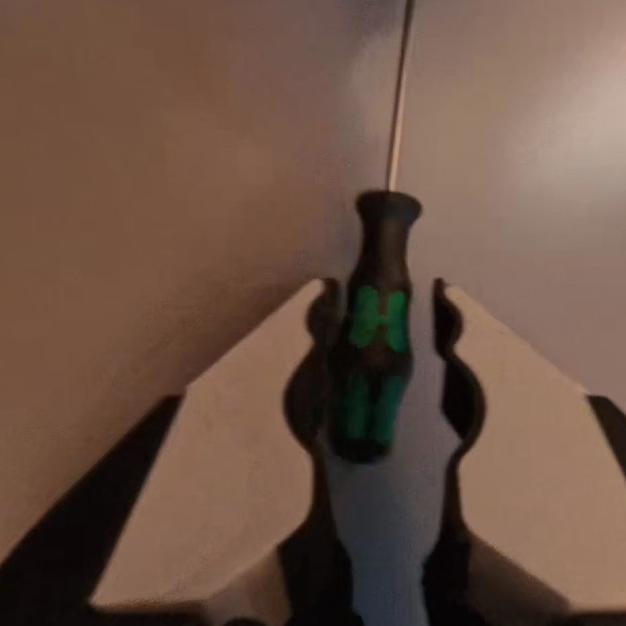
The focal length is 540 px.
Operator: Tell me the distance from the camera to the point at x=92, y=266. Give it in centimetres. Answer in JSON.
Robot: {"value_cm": 14.0}
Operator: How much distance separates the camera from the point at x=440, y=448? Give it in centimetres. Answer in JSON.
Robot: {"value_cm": 15.2}
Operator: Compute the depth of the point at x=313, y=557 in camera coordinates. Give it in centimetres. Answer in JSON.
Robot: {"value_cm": 7.1}
